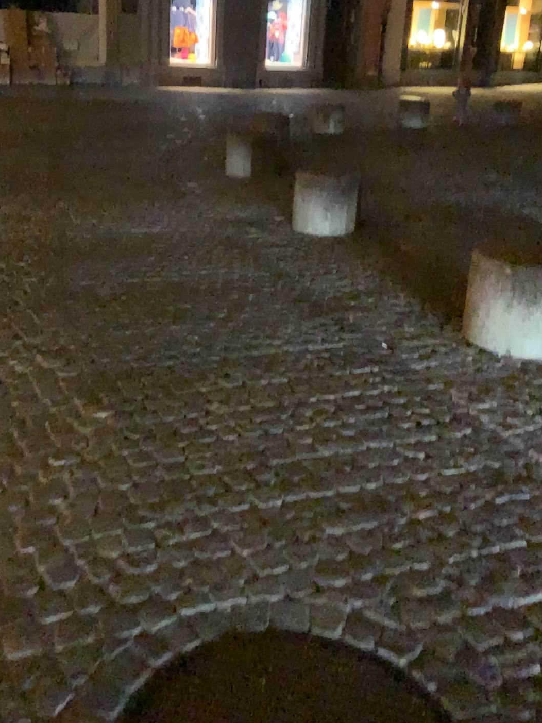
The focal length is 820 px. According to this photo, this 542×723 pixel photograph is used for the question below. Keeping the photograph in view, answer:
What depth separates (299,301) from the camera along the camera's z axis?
14.2 feet

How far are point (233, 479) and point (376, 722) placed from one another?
99cm

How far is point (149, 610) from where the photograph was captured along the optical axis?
204 centimetres

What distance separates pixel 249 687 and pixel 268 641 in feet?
0.51

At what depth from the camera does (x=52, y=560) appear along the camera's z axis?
218 cm

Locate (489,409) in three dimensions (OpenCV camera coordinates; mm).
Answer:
(862, 188, 3296)

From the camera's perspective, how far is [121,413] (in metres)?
2.99

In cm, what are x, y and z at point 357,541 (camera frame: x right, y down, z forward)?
(25, 51, 239)

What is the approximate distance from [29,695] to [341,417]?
5.39ft

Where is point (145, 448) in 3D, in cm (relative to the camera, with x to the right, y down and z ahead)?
(-43, 29, 277)

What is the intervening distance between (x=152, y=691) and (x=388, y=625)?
61cm

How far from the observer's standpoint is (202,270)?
15.5 ft

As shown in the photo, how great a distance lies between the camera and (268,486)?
8.59 ft

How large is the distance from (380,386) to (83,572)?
164 cm

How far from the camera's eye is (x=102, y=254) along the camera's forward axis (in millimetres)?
4845

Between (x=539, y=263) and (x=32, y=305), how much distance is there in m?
2.45

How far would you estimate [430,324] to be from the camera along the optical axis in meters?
4.16

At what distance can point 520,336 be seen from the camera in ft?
12.5
